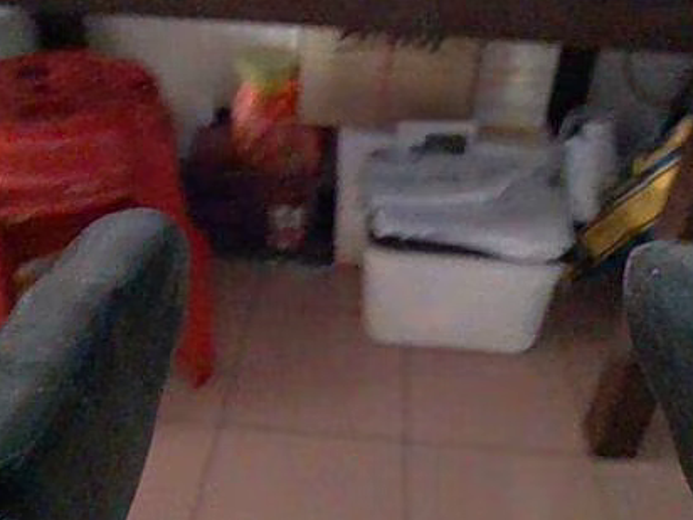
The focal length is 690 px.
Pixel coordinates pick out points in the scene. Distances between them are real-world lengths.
> Straight-line distance, pixel (323, 142) to pixel (542, 211)?
412 mm
> What's the camera's distance to pixel (680, 366)?
85 mm
> Of pixel (123, 463) and pixel (323, 142), which one is farther from the camera?
Pixel (323, 142)
> Does the camera see pixel (61, 111) at a greater distance than pixel (199, 448)?
No
> 730 mm: is pixel (564, 110) farther than that from the camera?
Yes
> How far away from the viewer does pixel (542, 211) sit?
1055 mm
> How far is pixel (123, 463) from pixel (564, 110)?
1268 mm
